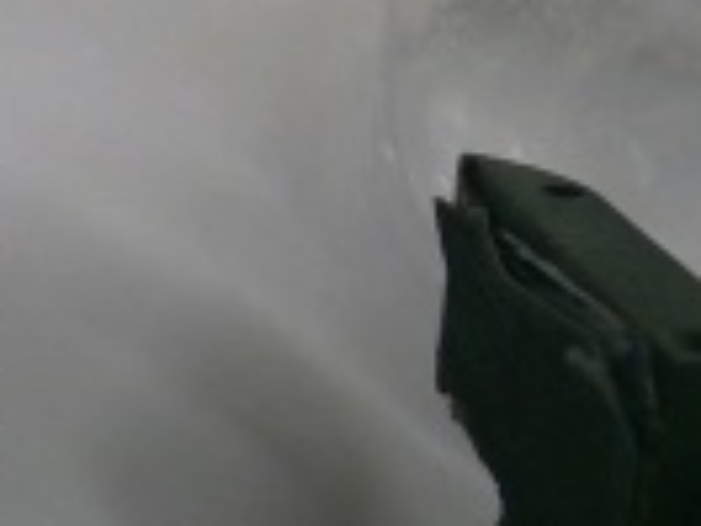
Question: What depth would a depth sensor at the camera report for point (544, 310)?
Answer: 8.6 cm

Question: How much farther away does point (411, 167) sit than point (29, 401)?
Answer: 2.1 cm

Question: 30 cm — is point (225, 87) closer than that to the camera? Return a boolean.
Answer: true

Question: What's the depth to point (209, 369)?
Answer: 13.3 cm

